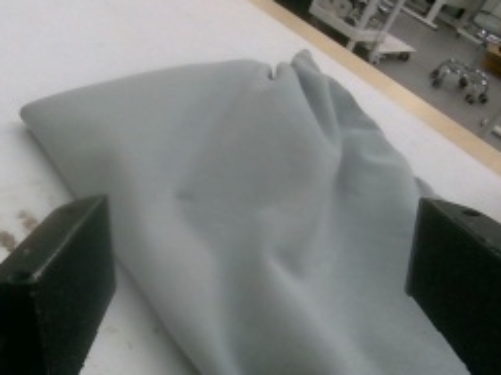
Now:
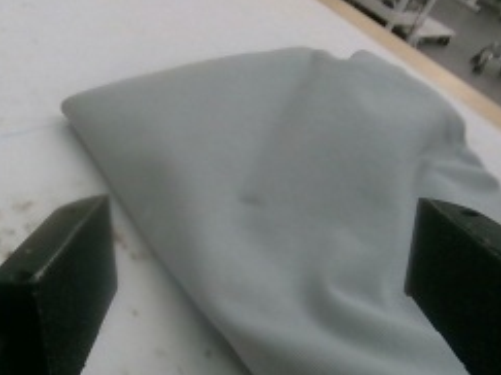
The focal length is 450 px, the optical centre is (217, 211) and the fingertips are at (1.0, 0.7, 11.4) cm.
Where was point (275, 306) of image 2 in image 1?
[210, 288]
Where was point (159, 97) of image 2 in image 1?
[112, 102]
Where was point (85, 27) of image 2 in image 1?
[44, 41]
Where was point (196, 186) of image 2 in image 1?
[145, 181]
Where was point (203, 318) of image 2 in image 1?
[151, 300]
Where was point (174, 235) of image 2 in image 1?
[124, 225]
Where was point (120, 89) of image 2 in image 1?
[76, 96]
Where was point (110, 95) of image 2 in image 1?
[67, 102]
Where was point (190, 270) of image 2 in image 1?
[135, 257]
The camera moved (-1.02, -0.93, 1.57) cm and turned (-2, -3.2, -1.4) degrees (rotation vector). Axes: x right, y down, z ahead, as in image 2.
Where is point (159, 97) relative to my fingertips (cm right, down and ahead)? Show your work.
In image 1: (112, 102)
Lens distortion: small
With the camera's turn undone = (112, 102) rotated by (2, 3.2, 1.4) degrees = (140, 84)
Disparity in x = 140 - 159 = -19 px
Pixels from centre = 140 - 217 = -77 px
Depth = (focal length * move right - pixels from centre * move ahead) / disparity = (450 * (-1.02) - (-77) * 1.57) / (-19) = (-459 - (-120.89)) / (-19) = -338.11 / (-19) = 17.8 cm
Right of the camera = (x - centre x) * depth / focal length = (159 - 217) * 17.8 / 450 = -2.3 cm
Down from the camera = (y - centre y) * depth / focal length = (97 - 211) * 17.8 / 450 = -4.5 cm
From the fingertips = (right, down, depth) - fingertips = (-2.3, -4.5, 17.8) - (1.0, 0.7, 11.4) = (-3.3, -5.2, 6.4) cm
Is that point where the fingertips would close? no
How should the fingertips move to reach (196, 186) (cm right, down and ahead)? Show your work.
In image 1: (145, 181)
Lens distortion: small
With the camera's turn undone = (145, 181) rotated by (2, 3.2, 1.4) degrees = (171, 164)
Disparity in x = 171 - 196 = -25 px
Pixels from centre = 171 - 217 = -46 px
Depth = (focal length * move right - pixels from centre * move ahead) / disparity = (450 * (-1.02) - (-46) * 1.57) / (-25) = (-459 - (-72.22)) / (-25) = -386.78 / (-25) = 15.5 cm
Right of the camera = (x - centre x) * depth / focal length = (196 - 217) * 15.5 / 450 = -0.7 cm
Down from the camera = (y - centre y) * depth / focal length = (186 - 211) * 15.5 / 450 = -0.9 cm
From the fingertips = (right, down, depth) - fingertips = (-0.7, -0.9, 15.5) - (1.0, 0.7, 11.4) = (-1.7, -1.6, 4.1) cm
Is that point where the fingertips would close? no
